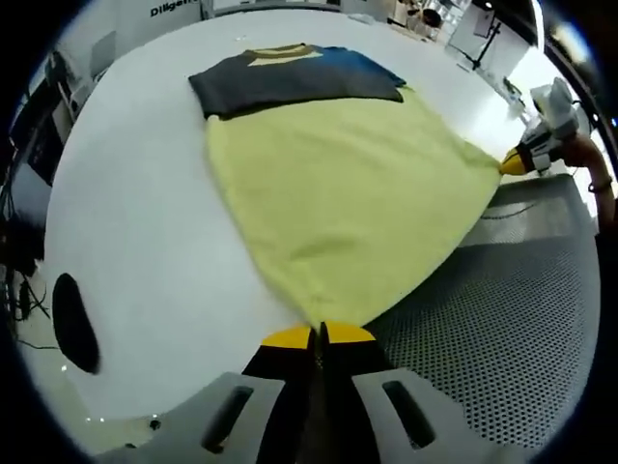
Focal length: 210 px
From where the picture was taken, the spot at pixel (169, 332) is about 11.0 centimetres away.
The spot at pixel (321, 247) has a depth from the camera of 14.6 centimetres.
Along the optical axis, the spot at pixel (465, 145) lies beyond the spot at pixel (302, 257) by 9.1 centimetres.
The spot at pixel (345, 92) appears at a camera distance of 22.9 centimetres.
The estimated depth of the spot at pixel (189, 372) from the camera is 10.2 centimetres.
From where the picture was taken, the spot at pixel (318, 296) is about 13.2 centimetres away.
